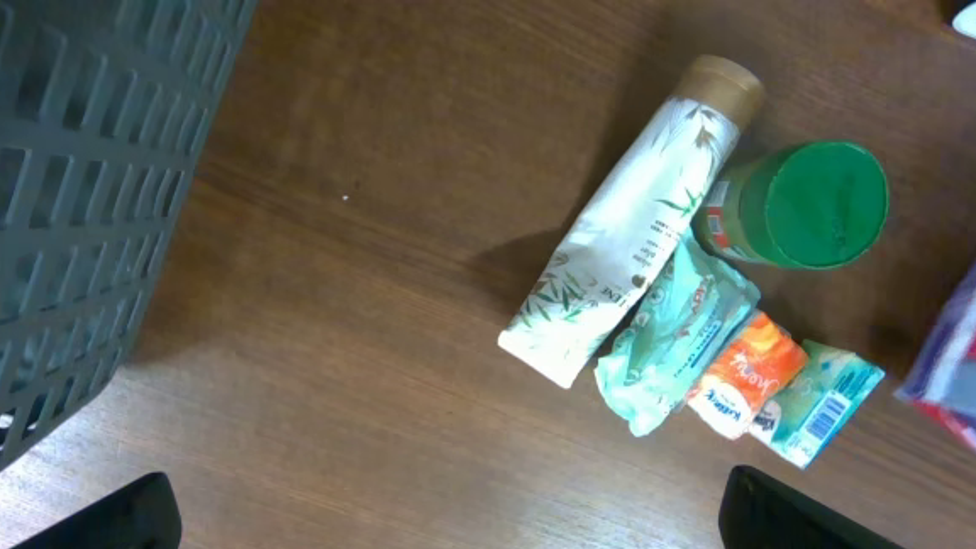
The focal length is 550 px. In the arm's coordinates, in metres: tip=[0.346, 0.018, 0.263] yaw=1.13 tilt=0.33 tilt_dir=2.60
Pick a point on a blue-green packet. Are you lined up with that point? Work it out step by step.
Blue-green packet: at (698, 302)
Going straight down, the gripper lands at: (437, 305)
Error right in the image ≈ 0.156 m
Error up in the image ≈ 0.009 m
Image right, in the arm's axes = (cos(yaw), sin(yaw)) = (cos(1.13), sin(1.13)) = (0.427, 0.904)
Image up, in the arm's axes = (-sin(yaw), cos(yaw)) = (-0.904, 0.427)
Move = error right × image right + error up × image up = 0.156 × (0.427, 0.904) + 0.009 × (-0.904, 0.427) = (0.058, 0.145) m
Goal = tip + move = (0.346, 0.018) + (0.058, 0.145) = (0.404, 0.163) m
Distance to move = √(0.058² + 0.145²) = 0.156 m
Lined up (within 0.02 m)? 0.156 ≥ 0.02, so no
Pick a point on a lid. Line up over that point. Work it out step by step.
Lid: at (827, 202)
Going straight down, the gripper lands at: (437, 305)
Error right in the image ≈ 0.199 m
Error up in the image ≈ 0.065 m
Image right, in the arm's axes = (cos(yaw), sin(yaw)) = (cos(1.13), sin(1.13)) = (0.427, 0.904)
Image up, in the arm's axes = (-sin(yaw), cos(yaw)) = (-0.904, 0.427)
Move = error right × image right + error up × image up = 0.199 × (0.427, 0.904) + 0.065 × (-0.904, 0.427) = (0.026, 0.208) m
Goal = tip + move = (0.346, 0.018) + (0.026, 0.208) = (0.372, 0.226) m
Distance to move = √(0.026² + 0.208²) = 0.210 m
Lined up to begin with (within 0.02 m)? 0.210 ≥ 0.02, so no
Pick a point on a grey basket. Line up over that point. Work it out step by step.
Grey basket: at (66, 87)
Going straight down, the gripper lands at: (437, 305)
Error right in the image ≈ -0.118 m
Error up in the image ≈ 0.091 m
Image right, in the arm's axes = (cos(yaw), sin(yaw)) = (cos(1.13), sin(1.13)) = (0.427, 0.904)
Image up, in the arm's axes = (-sin(yaw), cos(yaw)) = (-0.904, 0.427)
Move = error right × image right + error up × image up = -0.118 × (0.427, 0.904) + 0.091 × (-0.904, 0.427) = (-0.133, -0.068) m
Goal = tip + move = (0.346, 0.018) + (-0.133, -0.068) = (0.213, -0.050) m
Distance to move = √((-0.133)² + (-0.068)²) = 0.149 m
Lined up to begin with (within 0.02 m)? 0.149 ≥ 0.02, so no
